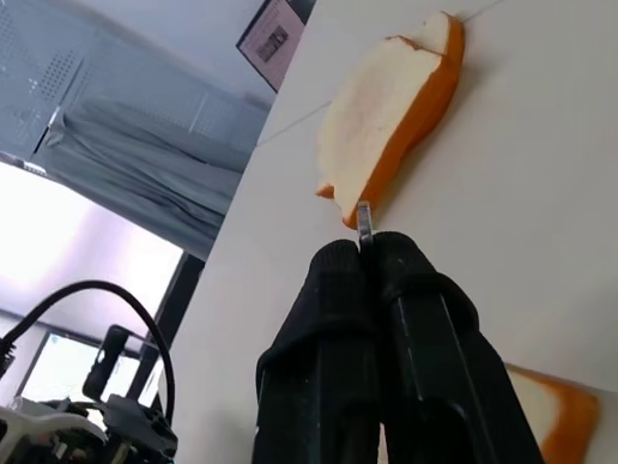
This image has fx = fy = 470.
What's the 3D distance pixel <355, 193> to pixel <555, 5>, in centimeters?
Looks like 13.7 centimeters.
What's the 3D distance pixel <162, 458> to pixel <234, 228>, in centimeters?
Looks like 40.6 centimeters.
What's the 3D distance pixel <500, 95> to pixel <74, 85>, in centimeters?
Looks like 140.6 centimeters.
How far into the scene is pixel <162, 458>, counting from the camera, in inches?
It's 9.0 inches away.
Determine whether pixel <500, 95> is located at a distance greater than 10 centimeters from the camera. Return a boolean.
true
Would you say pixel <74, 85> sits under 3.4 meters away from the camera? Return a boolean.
true
